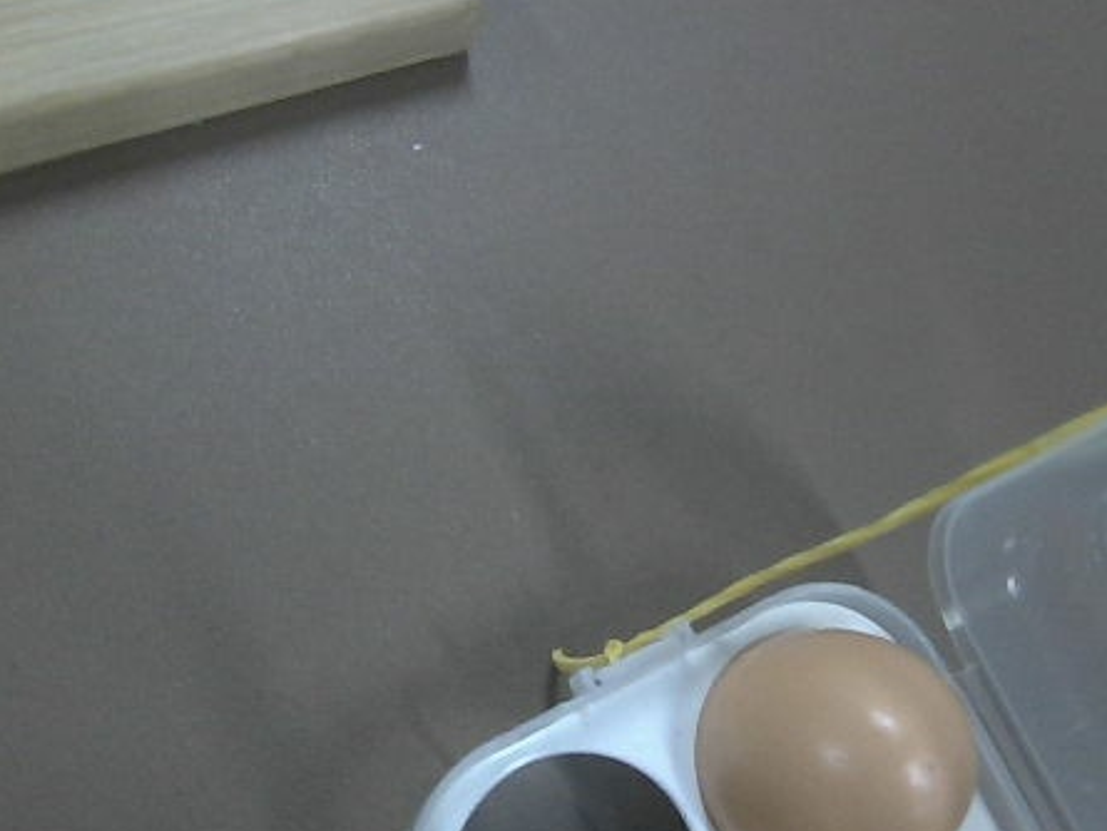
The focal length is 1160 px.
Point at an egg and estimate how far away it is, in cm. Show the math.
Position in the image: (837, 757)
Edge pixels: (697, 760), (976, 760)
Span in the image = 976 - 697 = 279 px
Actual span ≈ 4.4 cm
Depth = focal length * actual span / span in the image = 1160 * 4.4 / 279 = 18.3 cm
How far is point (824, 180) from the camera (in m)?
0.280
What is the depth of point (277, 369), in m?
0.224
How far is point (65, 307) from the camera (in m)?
0.215
